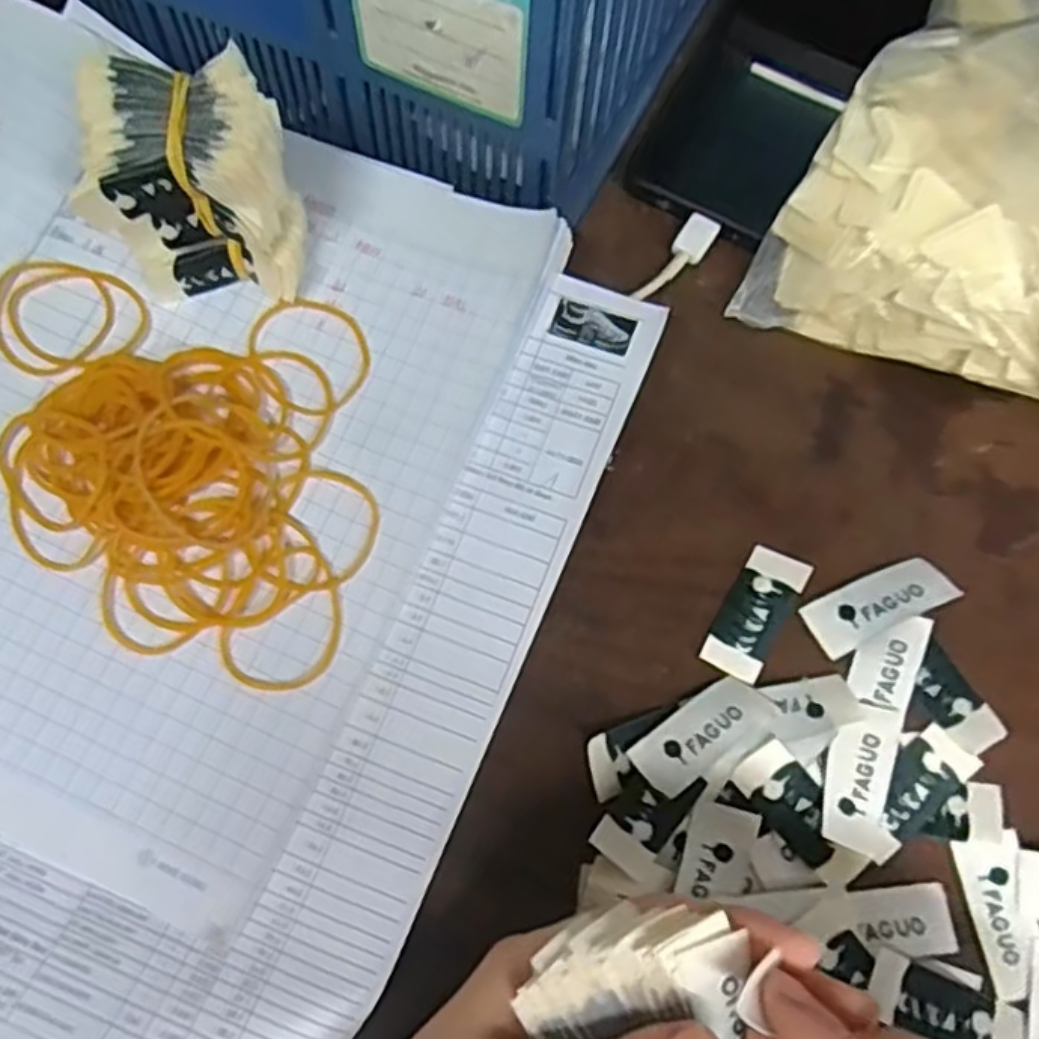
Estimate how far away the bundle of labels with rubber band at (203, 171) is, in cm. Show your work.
Edges: (230, 42), (229, 285)
Actual size ~ 7.5 cm
Size in pixels = sqrt((230 - 229)**2 + (285 - 42)**2) = 243 px
Focal length ~ 880 px
Depth = focal length * actual size / size in pixels = 880 * 7.5 / 243 = 27.2 cm
